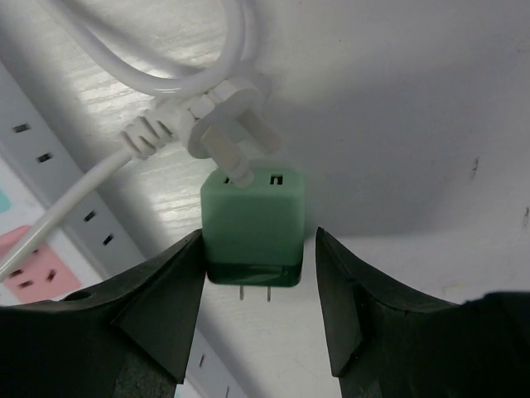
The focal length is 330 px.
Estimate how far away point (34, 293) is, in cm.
14.1
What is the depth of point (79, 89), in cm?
13.1
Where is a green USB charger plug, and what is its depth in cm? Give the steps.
Location: (252, 224)
Edge pixels: (203, 227), (304, 227)
Apparent size = 304 - 203 = 101 px
True size: about 3.9 cm
Distance from the camera = focal length * true size / apparent size = 330 * 3.9 / 101 = 12.7 cm
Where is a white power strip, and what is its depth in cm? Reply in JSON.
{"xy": [93, 249], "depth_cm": 13.4}
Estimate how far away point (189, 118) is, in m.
0.104
